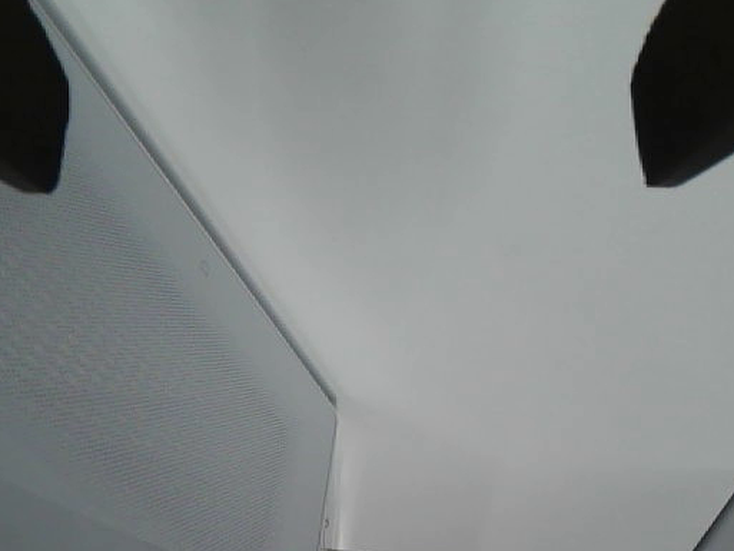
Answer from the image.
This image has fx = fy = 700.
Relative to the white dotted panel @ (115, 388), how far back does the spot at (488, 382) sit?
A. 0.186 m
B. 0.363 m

A

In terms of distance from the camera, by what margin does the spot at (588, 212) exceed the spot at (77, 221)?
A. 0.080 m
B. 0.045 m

A

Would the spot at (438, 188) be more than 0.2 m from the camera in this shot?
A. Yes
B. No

A

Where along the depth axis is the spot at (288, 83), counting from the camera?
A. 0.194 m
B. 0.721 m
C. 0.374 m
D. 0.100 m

C

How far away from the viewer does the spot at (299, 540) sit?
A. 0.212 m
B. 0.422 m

B

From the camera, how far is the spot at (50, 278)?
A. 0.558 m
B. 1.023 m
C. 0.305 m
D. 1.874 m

C

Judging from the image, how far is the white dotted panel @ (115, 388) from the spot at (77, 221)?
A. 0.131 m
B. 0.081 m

B

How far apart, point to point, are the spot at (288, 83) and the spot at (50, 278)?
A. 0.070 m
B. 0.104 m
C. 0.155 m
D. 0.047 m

C

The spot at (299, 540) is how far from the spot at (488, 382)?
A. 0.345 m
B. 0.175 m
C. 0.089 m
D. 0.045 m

B

